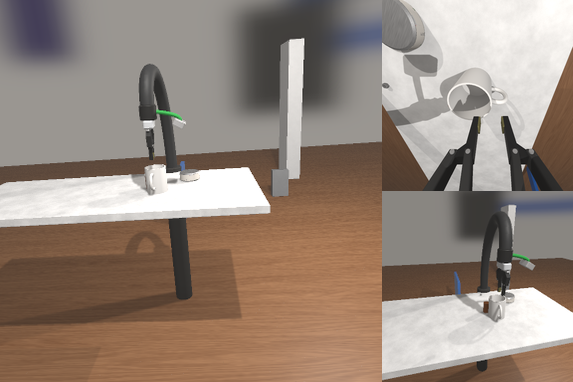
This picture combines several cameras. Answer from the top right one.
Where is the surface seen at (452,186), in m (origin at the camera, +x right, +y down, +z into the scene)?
(-0.147, 0.552, 0.621)

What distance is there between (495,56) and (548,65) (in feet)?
0.422

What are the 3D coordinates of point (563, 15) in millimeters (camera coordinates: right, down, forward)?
(165, -152, 172)

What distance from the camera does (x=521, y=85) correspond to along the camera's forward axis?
25.1 cm

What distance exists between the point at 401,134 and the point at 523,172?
7.596ft

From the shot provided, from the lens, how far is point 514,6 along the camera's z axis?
178mm

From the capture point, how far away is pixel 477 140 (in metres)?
0.382

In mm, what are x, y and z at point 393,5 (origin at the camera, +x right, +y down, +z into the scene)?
(-133, -145, 177)

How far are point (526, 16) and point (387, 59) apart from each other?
0.326 metres

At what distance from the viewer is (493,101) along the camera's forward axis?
7.42 inches

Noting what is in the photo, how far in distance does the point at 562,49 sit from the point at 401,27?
32.1 centimetres

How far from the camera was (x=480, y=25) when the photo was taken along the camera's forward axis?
201mm

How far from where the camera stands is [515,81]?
24.8cm

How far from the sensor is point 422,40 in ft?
0.730

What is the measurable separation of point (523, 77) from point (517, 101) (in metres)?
0.074

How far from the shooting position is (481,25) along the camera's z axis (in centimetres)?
20.0

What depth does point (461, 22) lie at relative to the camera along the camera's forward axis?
0.665 feet
